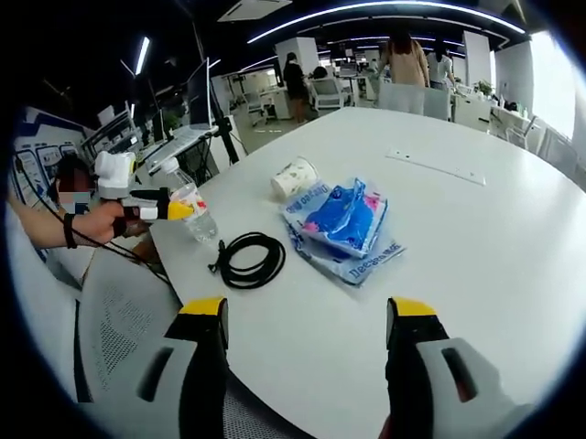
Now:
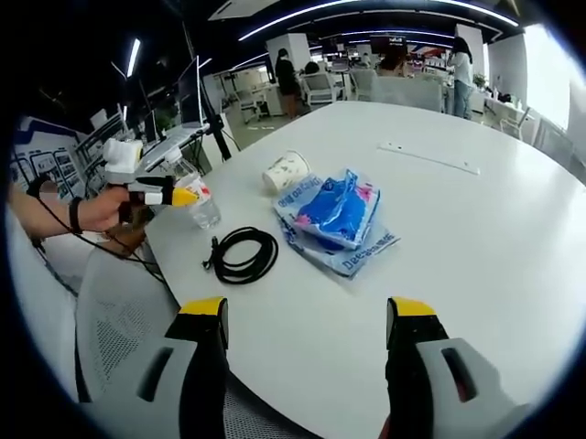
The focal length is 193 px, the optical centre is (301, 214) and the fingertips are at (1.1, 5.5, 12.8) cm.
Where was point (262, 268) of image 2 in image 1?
[269, 274]
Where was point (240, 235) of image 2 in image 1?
[247, 240]
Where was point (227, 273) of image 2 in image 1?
[234, 277]
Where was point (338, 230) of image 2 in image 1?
[345, 238]
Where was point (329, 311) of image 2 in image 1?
[335, 318]
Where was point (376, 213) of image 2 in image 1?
[384, 222]
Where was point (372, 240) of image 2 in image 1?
[378, 249]
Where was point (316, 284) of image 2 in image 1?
[322, 291]
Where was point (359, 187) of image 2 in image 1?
[367, 195]
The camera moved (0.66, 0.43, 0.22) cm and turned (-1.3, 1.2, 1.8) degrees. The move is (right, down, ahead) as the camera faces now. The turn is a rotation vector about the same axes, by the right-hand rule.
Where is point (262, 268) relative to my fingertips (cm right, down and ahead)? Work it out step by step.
Same point in image 1: (269, 274)
Lens distortion: small
With the camera's turn undone = (269, 274) rotated by (1.3, -1.2, -1.8) degrees = (267, 270)
Parallax in x = 267 - 262 = 5 px, too small to triangulate
Depth by eye ≈ 26.2 cm
Right of the camera ≈ -5.6 cm
Down from the camera ≈ 7.7 cm
Offset = (right, down, depth) - fingertips = (-5.6, 7.7, 26.2) - (1.1, 5.5, 12.8) = (-6.7, 2.2, 13.4) cm
Between the fingers? no
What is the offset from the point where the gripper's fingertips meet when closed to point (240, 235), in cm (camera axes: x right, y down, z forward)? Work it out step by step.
Same point in image 1: (247, 240)
Lens distortion: small
With the camera's turn undone = (247, 240) rotated by (1.3, -1.2, -1.8) degrees = (244, 237)
Parallax in x = 244 - 240 = 4 px, too small to triangulate
Depth by eye ≈ 31.8 cm
Right of the camera ≈ -10.5 cm
Down from the camera ≈ 3.7 cm
Offset = (right, down, depth) - fingertips = (-10.5, 3.7, 31.8) - (1.1, 5.5, 12.8) = (-11.6, -1.8, 19.0) cm
Between the fingers? no
